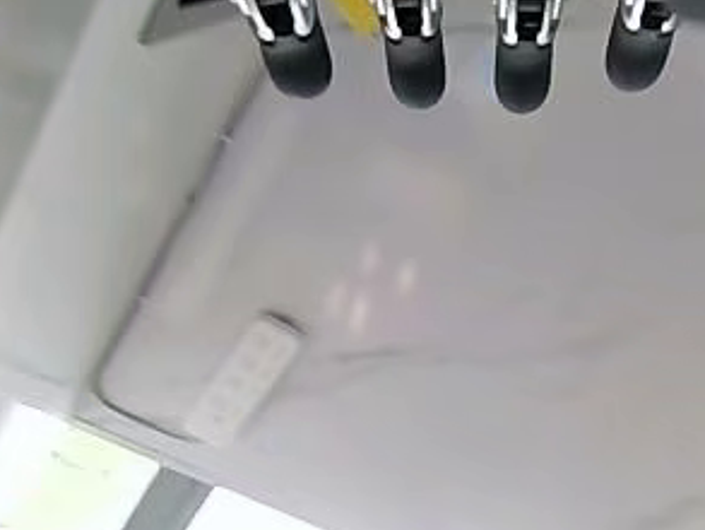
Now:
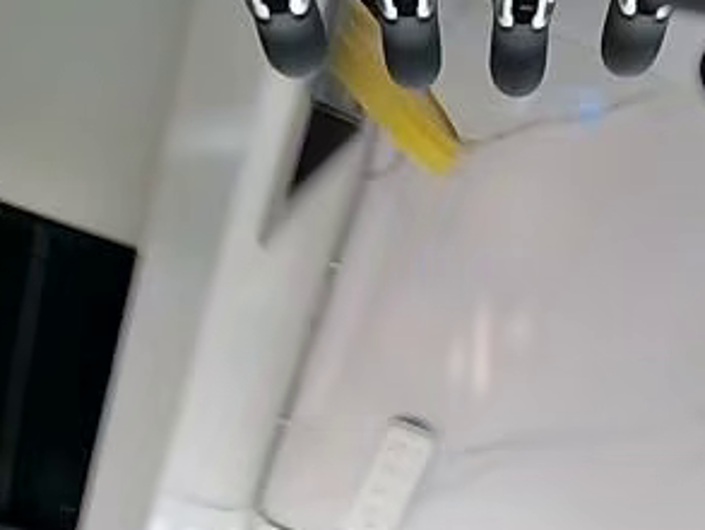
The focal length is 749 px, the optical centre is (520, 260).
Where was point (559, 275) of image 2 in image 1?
[460, 191]
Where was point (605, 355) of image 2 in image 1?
[491, 280]
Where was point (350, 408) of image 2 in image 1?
[215, 294]
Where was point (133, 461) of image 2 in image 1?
out of view
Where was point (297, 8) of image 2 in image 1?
on the gripper
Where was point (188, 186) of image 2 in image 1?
out of view
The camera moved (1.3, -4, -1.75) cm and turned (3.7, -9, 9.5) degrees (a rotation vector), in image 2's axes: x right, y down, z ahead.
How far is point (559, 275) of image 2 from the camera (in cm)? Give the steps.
Same point in image 1: (460, 191)
Lens distortion: small
Without the rotation = (460, 191) rotated by (-3.7, 9, -9.5) degrees = (571, 241)
Parallax in y = 241 - 275 = -34 px
Pixels from centre = 241 - 260 = -19 px
Depth = (focal length * move down - pixels from centre * move ahead) / parallax = (749 * (-4) - (-19) * (-1.75)) / (-34) = (-2996 - 33.25) / (-34) = -3029.25 / (-34) = 89.1 cm
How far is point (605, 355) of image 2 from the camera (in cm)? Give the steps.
Same point in image 1: (491, 280)
Lens distortion: small
Without the rotation = (491, 280) rotated by (-3.7, 9, -9.5) degrees = (617, 323)
Parallax in y = 323 - 355 = -32 px
Pixels from centre = 323 - 260 = 63 px
Depth = (focal length * move down - pixels from centre * move ahead) / parallax = (749 * (-4) - 63 * (-1.75)) / (-32) = (-2996 - (-110.25)) / (-32) = -2885.75 / (-32) = 90.2 cm
